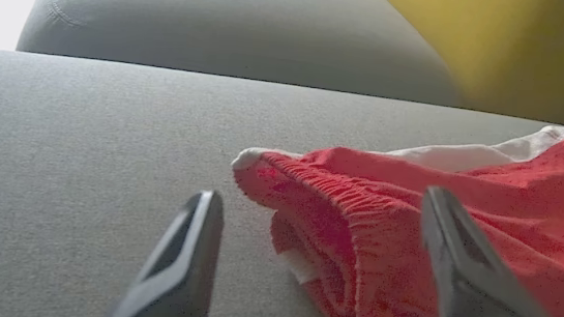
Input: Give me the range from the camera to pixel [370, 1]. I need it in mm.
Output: 761 millimetres
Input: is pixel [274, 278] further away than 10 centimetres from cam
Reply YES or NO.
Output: YES
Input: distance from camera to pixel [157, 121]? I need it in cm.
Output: 33.6 centimetres
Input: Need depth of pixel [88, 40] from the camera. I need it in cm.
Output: 54.1 centimetres
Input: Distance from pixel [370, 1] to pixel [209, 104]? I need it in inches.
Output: 18.9 inches
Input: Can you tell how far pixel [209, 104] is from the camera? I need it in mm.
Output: 371 millimetres
